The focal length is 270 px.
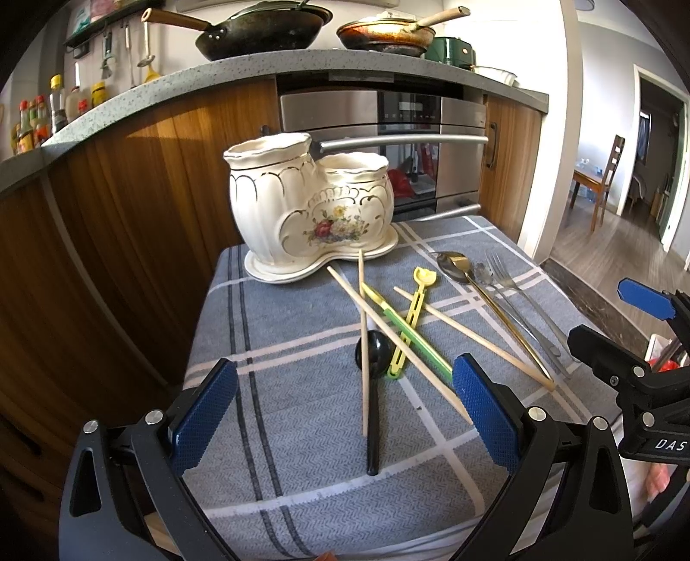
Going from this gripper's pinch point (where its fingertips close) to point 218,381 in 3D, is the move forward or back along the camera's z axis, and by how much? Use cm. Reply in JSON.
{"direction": "back", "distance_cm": 4.1}

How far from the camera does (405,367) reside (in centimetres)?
20.5

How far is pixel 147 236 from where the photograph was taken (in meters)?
0.383

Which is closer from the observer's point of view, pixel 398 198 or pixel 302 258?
pixel 302 258

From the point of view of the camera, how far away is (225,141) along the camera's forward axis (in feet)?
1.215

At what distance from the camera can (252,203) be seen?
0.709 ft

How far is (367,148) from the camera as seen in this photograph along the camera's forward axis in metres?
0.496

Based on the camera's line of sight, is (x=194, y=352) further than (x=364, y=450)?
Yes

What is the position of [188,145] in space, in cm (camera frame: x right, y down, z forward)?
(-26.1, -23.1, 34.0)

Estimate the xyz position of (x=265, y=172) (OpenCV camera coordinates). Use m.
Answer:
(-0.068, -0.094, 0.204)

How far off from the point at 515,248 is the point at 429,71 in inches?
16.52

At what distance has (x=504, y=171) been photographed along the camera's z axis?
74.6cm

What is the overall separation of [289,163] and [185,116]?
288mm

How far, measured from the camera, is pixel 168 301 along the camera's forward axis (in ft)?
1.548

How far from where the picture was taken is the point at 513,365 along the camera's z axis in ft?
0.631

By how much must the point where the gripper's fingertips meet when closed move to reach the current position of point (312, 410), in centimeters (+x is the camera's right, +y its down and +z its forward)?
(-2.4, 5.8, 4.9)

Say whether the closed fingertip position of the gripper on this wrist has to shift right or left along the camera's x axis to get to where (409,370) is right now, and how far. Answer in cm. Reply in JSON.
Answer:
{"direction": "right", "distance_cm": 5.2}

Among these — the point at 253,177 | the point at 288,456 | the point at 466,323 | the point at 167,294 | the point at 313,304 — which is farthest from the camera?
the point at 167,294

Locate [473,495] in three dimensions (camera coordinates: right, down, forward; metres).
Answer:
(0.084, 0.137, 0.117)

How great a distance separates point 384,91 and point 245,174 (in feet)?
1.365

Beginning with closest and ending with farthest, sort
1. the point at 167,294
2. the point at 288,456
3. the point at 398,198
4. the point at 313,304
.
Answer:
1. the point at 288,456
2. the point at 313,304
3. the point at 167,294
4. the point at 398,198

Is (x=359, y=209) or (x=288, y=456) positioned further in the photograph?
(x=359, y=209)

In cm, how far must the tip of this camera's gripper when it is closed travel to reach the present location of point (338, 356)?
9.1

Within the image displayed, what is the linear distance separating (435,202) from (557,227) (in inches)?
35.36

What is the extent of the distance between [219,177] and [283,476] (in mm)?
446

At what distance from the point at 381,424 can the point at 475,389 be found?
105 mm

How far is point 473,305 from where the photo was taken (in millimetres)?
253
